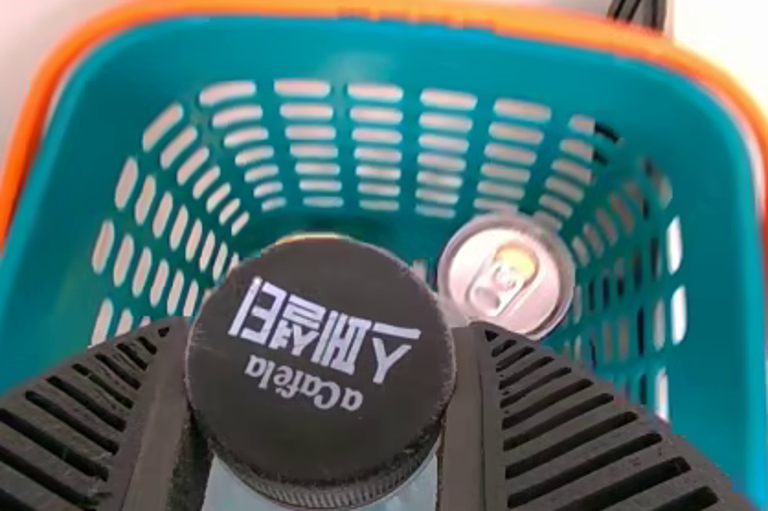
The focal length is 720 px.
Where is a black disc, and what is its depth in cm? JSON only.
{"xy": [318, 355], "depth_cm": 10.4}
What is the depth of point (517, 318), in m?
0.288
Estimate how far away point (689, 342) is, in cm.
26.7
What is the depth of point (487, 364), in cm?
11.0
